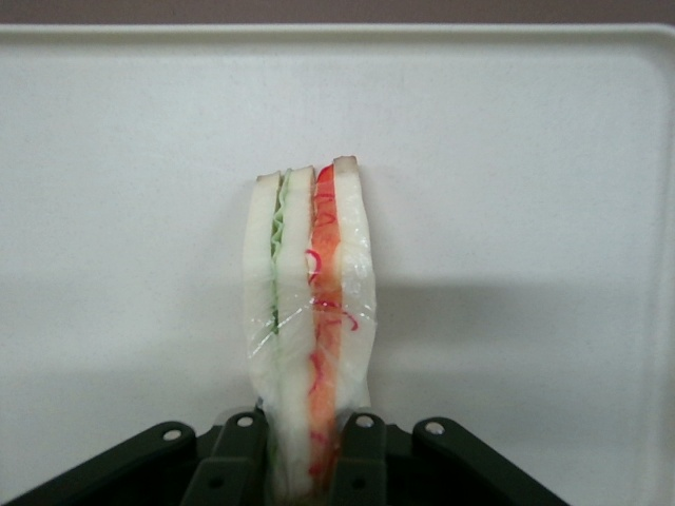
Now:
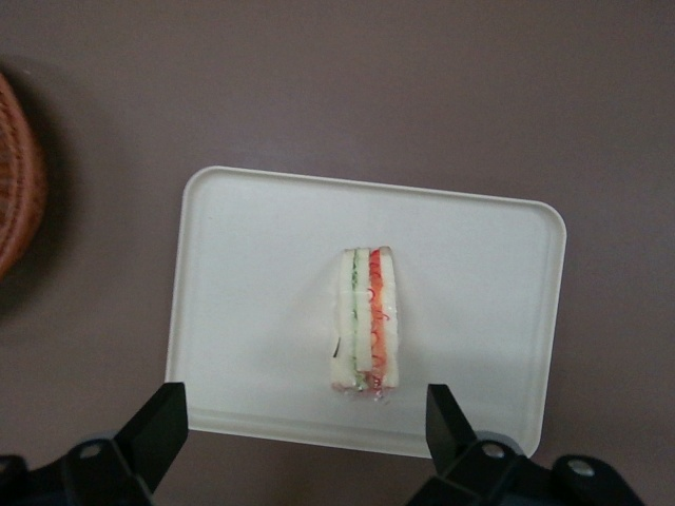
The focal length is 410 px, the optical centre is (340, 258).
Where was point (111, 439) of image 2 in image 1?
on the gripper
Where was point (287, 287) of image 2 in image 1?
[159, 266]
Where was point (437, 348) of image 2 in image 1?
[466, 350]
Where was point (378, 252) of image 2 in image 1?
[331, 171]
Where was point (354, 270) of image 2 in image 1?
[278, 215]
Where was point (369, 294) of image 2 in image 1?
[309, 263]
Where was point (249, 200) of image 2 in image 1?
[52, 97]
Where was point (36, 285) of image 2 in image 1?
out of view
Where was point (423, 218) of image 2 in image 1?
[415, 95]
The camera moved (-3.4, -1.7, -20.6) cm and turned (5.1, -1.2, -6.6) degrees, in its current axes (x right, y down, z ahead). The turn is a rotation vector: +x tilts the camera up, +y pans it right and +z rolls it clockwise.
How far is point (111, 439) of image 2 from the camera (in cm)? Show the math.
Match in image 1: it moves with the camera, so can't triangulate
Depth ≈ 11.0 cm
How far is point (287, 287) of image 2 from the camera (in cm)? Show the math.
Match in image 1: (159, 266)
Lens distortion: small
With the camera's turn undone = (159, 266) rotated by (-5.1, 1.2, 6.6) degrees = (167, 282)
Shift in x = 167 - 287 = -120 px
Pixels from centre = 167 - 340 = -173 px
Depth = (focal length × move right - pixels from centre × move ahead) / shift = (410 × (-3.4) - (-173) × (-20.6)) / (-120) = (-1394 - 3563.8) / (-120) = -4957.8 / (-120) = 41.3 cm
